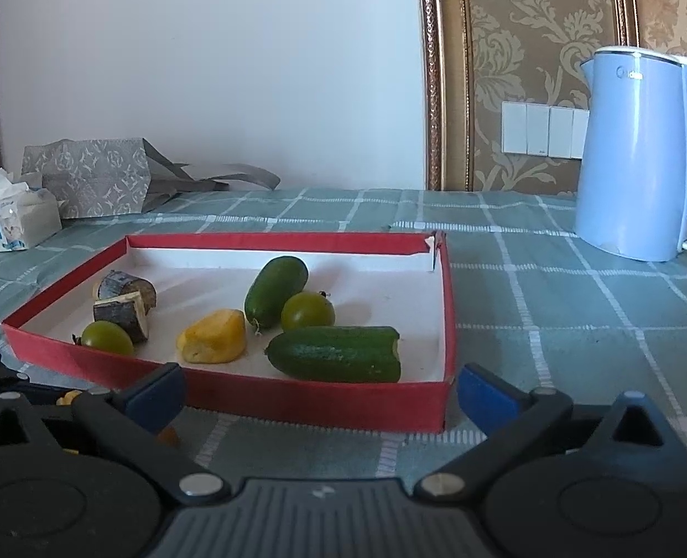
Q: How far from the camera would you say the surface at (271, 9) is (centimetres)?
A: 68.1 centimetres
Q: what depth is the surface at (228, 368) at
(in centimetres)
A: 24.8 centimetres
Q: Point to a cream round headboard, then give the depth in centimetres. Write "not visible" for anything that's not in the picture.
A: not visible
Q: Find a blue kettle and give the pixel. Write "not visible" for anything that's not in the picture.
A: (639, 159)
